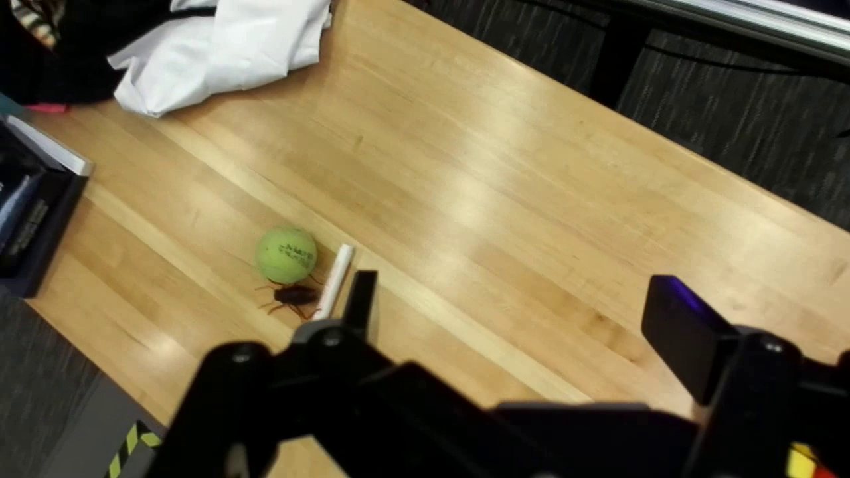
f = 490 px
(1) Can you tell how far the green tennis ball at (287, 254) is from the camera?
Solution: 50.6 cm.
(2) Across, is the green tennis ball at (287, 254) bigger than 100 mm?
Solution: no
